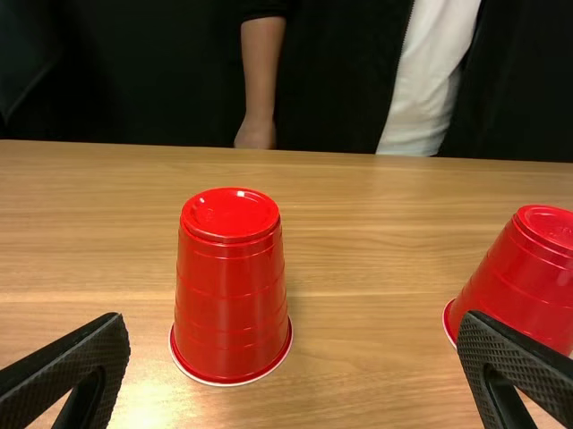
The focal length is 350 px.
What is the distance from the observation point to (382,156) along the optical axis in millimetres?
638

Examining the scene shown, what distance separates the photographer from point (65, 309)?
0.930ft

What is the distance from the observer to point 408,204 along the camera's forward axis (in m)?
0.492

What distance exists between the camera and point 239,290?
209 mm

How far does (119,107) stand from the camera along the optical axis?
62.2 centimetres

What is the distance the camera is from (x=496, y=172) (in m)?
0.621

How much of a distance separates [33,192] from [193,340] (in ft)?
1.136

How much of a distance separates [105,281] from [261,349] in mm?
169

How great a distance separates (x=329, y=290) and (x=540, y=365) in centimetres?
27.3

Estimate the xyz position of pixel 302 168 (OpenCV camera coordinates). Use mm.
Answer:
(20, -71, 564)

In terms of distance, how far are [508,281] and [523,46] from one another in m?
0.575

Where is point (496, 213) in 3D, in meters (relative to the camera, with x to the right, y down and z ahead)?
(0.292, 0.000, 0.491)

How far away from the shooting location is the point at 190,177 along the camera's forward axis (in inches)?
19.85

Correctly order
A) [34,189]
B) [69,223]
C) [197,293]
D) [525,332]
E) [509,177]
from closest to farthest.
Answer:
1. [197,293]
2. [525,332]
3. [69,223]
4. [34,189]
5. [509,177]

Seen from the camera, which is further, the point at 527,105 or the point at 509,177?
the point at 527,105

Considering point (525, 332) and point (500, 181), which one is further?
point (500, 181)

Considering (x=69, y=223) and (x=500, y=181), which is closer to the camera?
(x=69, y=223)

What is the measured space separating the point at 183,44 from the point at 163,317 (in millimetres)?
488

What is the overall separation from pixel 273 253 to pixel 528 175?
60.7cm

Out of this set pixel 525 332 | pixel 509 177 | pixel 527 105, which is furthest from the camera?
pixel 527 105

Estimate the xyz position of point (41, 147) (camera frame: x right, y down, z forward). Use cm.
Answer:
(-39.1, -10.4, 54.6)

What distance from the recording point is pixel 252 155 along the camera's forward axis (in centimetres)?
59.4

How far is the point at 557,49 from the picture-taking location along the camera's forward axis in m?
0.642
